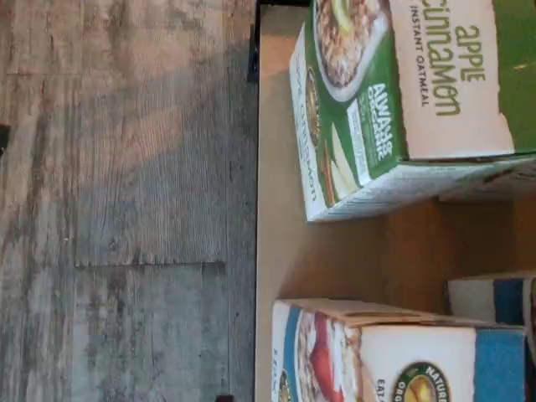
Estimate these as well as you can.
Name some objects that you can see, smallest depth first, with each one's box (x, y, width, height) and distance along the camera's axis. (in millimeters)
green oatmeal box: [290, 0, 246, 220], 188 mm
white and blue oatmeal box: [271, 299, 254, 103], 213 mm
white and blue oatmeal box: [448, 271, 88, 131], 292 mm

